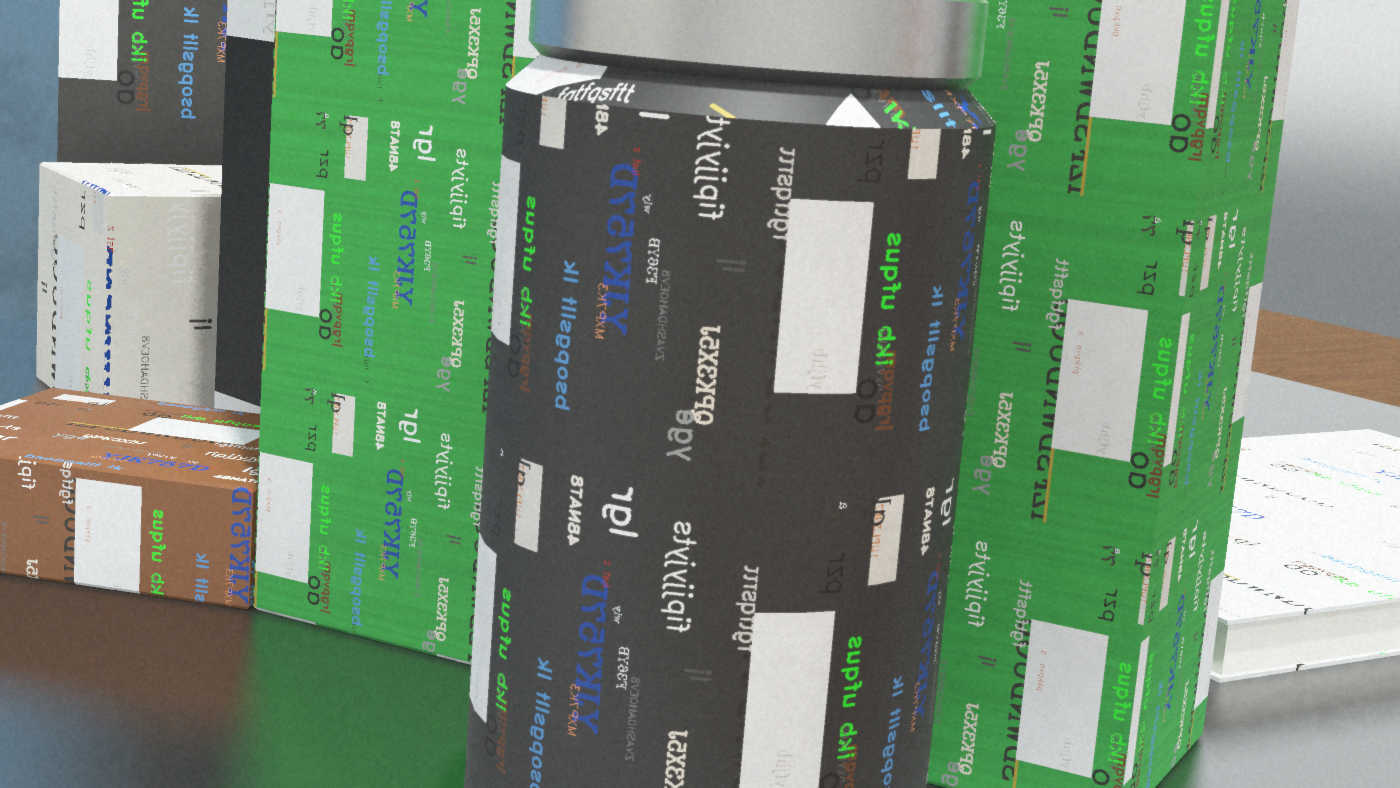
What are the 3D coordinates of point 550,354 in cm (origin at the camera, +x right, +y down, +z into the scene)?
(-2.2, -0.6, 30.7)

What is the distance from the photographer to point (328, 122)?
43.2cm

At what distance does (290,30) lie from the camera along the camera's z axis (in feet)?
1.423

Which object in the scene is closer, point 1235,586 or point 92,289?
point 1235,586

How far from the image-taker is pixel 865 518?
1.005 feet

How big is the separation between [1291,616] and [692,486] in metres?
0.223

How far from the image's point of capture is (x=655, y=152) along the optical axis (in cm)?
29.2

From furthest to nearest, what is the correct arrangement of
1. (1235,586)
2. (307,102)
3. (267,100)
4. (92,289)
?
(92,289)
(267,100)
(1235,586)
(307,102)

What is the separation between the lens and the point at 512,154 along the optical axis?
313mm

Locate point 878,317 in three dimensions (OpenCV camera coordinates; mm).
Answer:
(25, -11, 300)

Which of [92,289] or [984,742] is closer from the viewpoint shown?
[984,742]

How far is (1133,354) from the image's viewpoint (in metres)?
0.361

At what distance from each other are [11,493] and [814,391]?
0.788 feet

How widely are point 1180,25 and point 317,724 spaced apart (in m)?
0.202

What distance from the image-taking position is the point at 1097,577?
1.213 feet

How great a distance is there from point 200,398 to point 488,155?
23.9 centimetres

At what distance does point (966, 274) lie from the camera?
31.4cm
